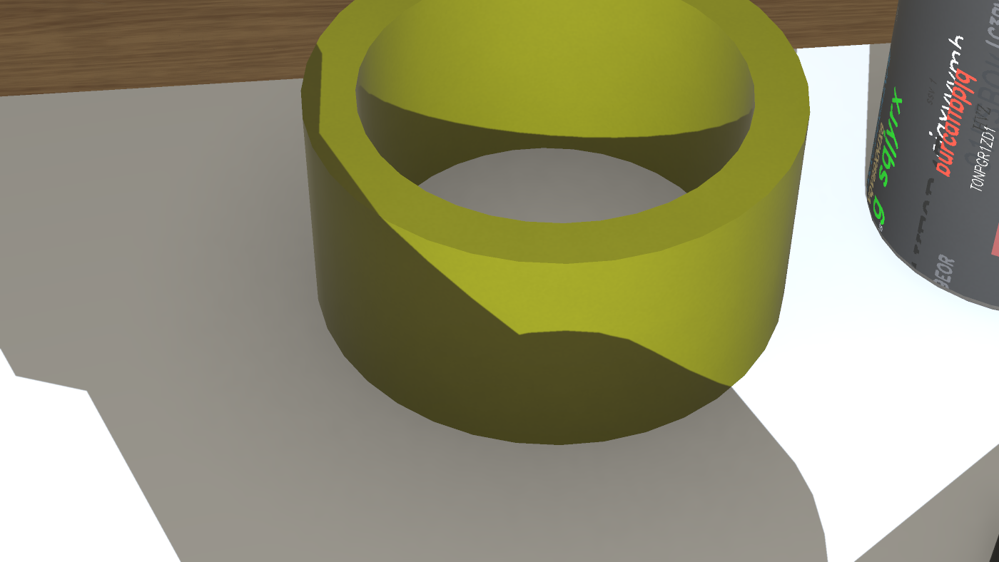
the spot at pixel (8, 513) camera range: 370 millimeters.
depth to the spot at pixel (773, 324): 400 millimeters.
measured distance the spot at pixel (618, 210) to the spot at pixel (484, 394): 71 millimeters.
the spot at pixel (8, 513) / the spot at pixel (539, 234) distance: 111 millimeters.
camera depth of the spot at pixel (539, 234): 353 millimeters.
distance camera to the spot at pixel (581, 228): 355 millimeters.
